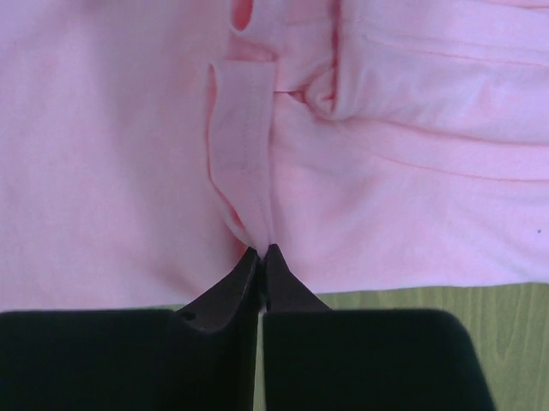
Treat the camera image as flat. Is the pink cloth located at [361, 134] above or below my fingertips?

The pink cloth located at [361, 134] appears above the fingertips in the camera image.

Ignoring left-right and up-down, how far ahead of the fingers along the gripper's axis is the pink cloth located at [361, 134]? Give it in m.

Roughly 0.052 m.

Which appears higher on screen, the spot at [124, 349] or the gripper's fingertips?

In the photo, the gripper's fingertips appear higher than the spot at [124, 349].

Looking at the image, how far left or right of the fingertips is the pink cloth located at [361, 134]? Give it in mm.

47 mm to the right to line up with the pink cloth located at [361, 134].

